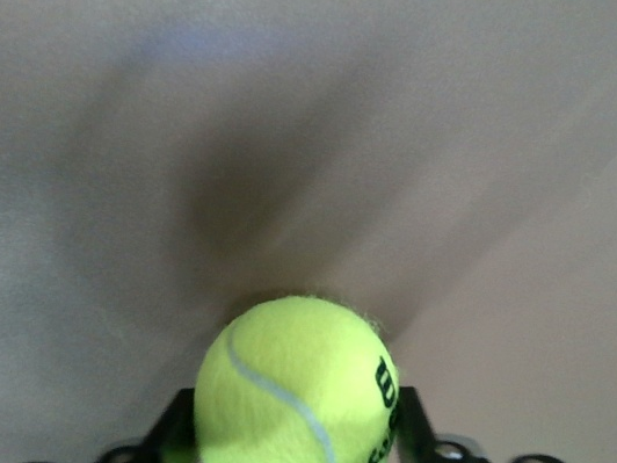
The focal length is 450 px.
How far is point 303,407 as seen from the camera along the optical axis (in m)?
0.122

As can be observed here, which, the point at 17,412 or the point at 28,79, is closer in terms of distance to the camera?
the point at 28,79

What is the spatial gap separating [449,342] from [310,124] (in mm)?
117

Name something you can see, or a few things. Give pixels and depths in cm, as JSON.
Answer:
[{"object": "tennis ball", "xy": [298, 403], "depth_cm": 12.3}]

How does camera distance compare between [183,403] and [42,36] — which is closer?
[42,36]

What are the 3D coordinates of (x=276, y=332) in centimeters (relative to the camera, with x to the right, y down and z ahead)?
(-0.9, 3.0, 13.5)

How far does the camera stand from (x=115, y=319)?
157 millimetres

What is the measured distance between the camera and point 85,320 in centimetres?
15.5

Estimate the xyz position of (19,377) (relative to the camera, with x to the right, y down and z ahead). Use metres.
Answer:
(-0.100, 0.051, 0.158)

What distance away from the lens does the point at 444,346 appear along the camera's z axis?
19.8cm

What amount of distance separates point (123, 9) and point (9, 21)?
0.028 meters

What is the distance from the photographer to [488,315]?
0.196 meters

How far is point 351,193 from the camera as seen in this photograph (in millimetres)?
158

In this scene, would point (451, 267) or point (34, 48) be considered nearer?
point (34, 48)

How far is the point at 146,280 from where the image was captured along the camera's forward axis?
154 millimetres

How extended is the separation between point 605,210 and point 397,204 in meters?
0.098

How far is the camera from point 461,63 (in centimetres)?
14.7

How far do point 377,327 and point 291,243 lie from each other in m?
0.055
